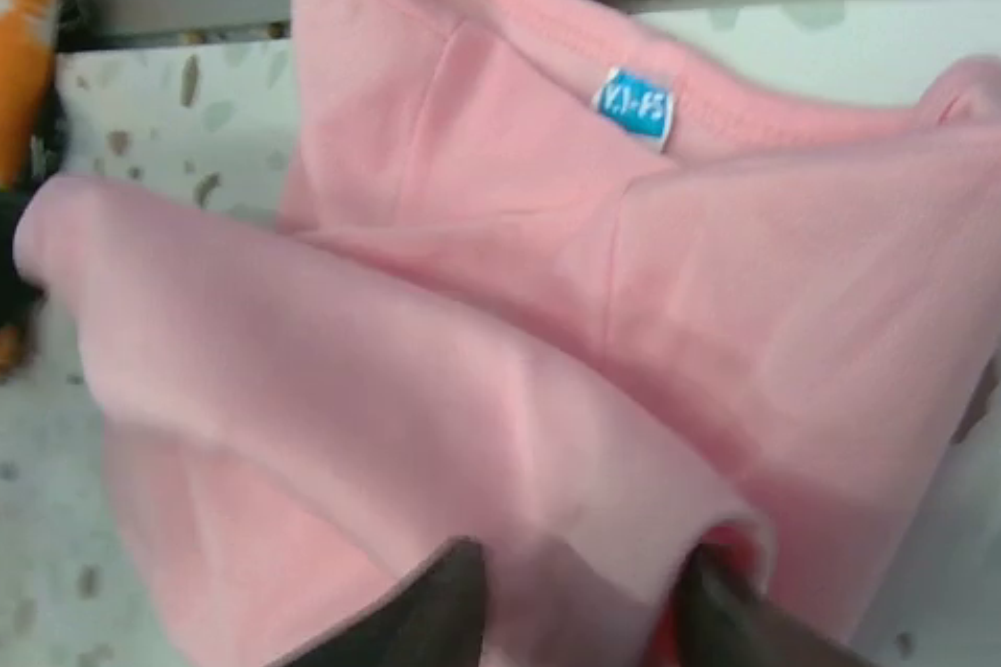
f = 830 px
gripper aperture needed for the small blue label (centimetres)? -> around 1.1 centimeters
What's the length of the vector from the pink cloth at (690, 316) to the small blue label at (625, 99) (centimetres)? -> around 6.2 centimeters
